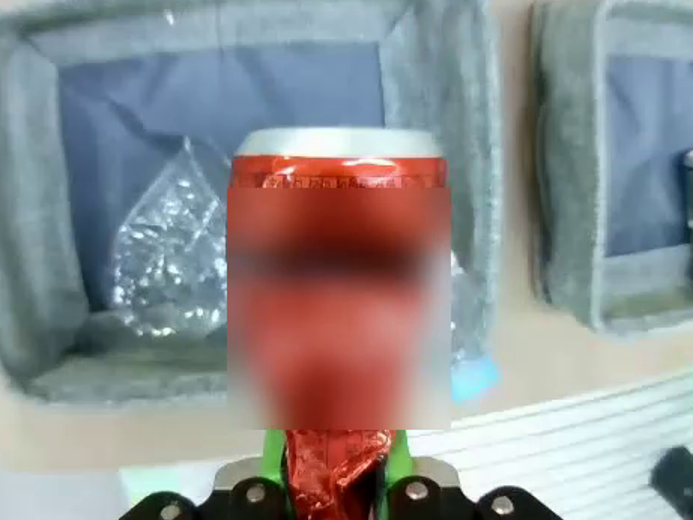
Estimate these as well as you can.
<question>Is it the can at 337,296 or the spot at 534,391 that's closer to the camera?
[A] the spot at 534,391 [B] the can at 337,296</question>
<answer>B</answer>
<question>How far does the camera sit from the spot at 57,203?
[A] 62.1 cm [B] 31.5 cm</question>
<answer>B</answer>
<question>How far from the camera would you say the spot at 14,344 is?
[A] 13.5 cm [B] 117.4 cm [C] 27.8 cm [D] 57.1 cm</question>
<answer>C</answer>
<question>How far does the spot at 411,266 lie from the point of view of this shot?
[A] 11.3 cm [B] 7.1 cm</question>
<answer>A</answer>
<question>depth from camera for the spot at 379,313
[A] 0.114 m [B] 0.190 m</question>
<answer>A</answer>
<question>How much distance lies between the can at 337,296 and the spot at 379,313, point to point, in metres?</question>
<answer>0.010 m</answer>
